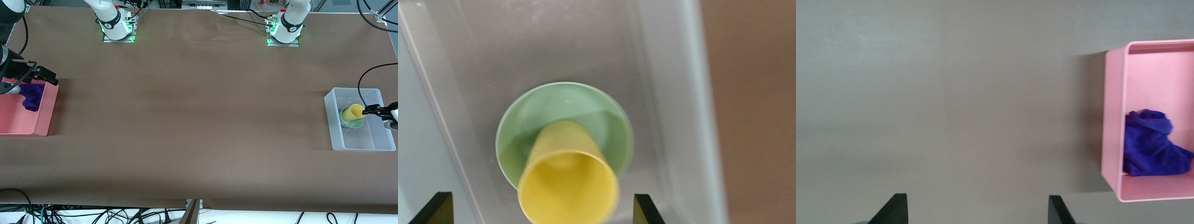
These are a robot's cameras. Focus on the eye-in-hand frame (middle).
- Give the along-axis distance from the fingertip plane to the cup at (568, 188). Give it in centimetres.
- 11.0 cm forward.
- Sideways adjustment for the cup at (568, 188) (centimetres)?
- Around 1.4 cm right.
